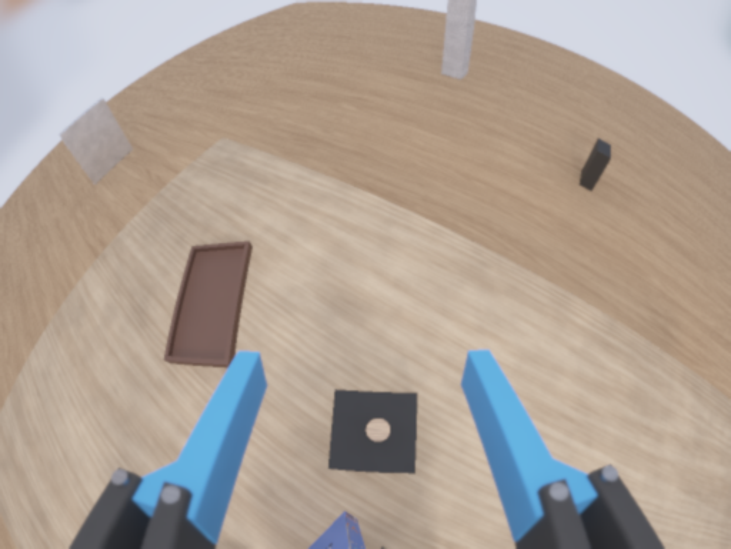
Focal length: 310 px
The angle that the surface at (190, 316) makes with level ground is 0°.
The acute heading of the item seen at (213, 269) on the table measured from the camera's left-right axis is 89°.
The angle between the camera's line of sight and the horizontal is 59°.
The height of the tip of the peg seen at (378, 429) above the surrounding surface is 38 millimeters.
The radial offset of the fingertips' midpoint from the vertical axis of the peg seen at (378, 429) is 14 millimeters.
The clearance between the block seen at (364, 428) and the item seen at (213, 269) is 121 millimeters.
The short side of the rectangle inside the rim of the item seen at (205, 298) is 79 millimeters.
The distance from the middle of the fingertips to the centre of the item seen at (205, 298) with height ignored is 239 millimeters.
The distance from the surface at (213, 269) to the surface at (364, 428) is 271 millimeters.
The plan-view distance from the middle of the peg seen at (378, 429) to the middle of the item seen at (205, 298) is 249 millimeters.
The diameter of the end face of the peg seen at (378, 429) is 18 millimeters.
